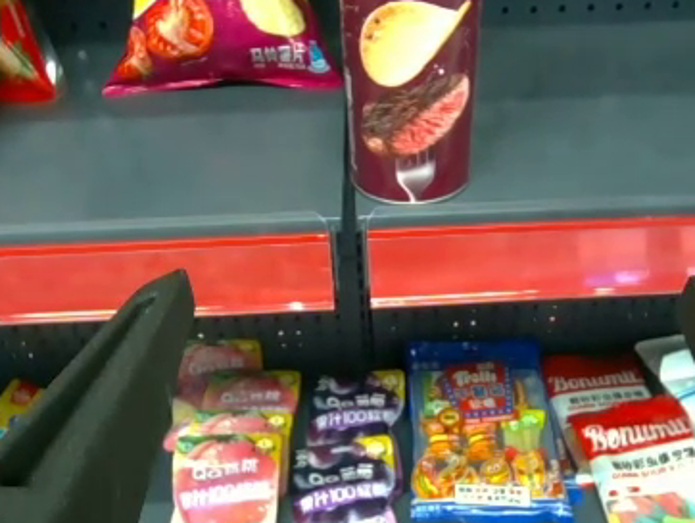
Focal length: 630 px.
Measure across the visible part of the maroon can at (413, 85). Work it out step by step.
True size ≈ 6.1 cm
Opposite edges: (348, 85), (475, 85)
Size in pixels = 475 - 348 = 127 px
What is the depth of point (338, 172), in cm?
35.8
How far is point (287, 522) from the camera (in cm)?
62.9
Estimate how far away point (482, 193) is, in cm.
33.0
